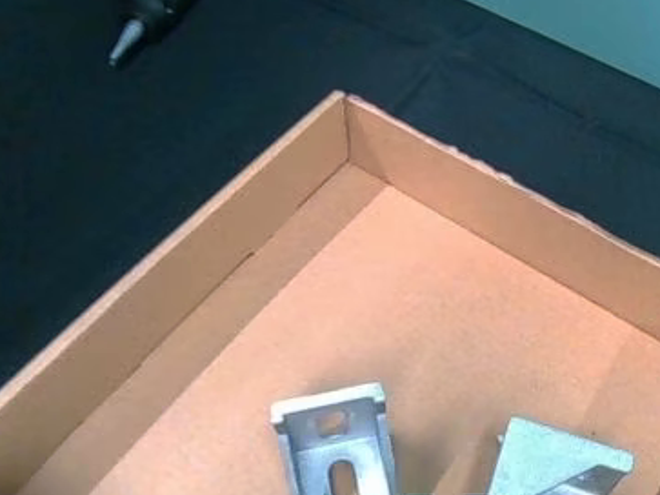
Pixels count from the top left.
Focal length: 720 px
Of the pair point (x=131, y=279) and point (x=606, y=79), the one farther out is point (x=606, y=79).
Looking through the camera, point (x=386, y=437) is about 23.2 cm away.
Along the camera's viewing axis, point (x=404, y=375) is 27.0 cm out.
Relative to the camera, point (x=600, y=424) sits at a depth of 25.4 cm.
